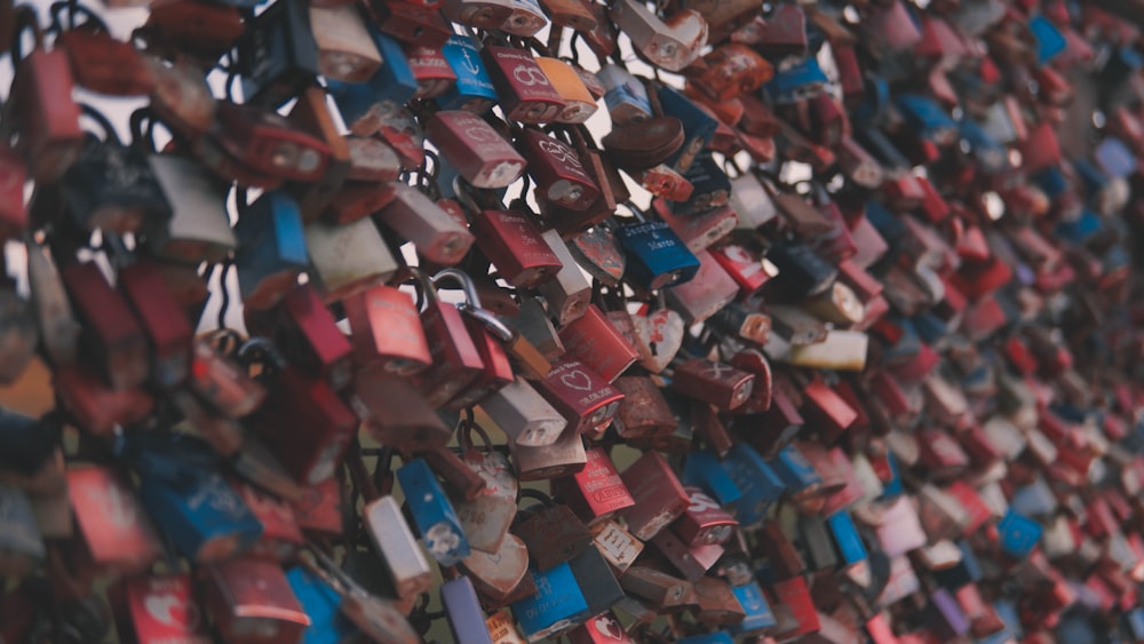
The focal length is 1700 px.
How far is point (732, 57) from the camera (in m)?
0.946
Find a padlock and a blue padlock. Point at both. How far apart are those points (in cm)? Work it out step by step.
Padlock: pixel (45, 106), depth: about 60.8 cm
Blue padlock: pixel (201, 516), depth: about 63.8 cm
Difference in the image plane: about 15.8 cm
Depth difference = 63.8 - 60.8 = 3.0 cm
Distance = sqrt(difference in the image plane^2 + depth difference^2) = sqrt(15.8^2 + 3.0^2) = 16.1 cm
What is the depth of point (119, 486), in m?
0.640
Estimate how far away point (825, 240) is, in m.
1.026
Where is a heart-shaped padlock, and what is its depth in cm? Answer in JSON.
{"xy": [498, 567], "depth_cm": 77.2}
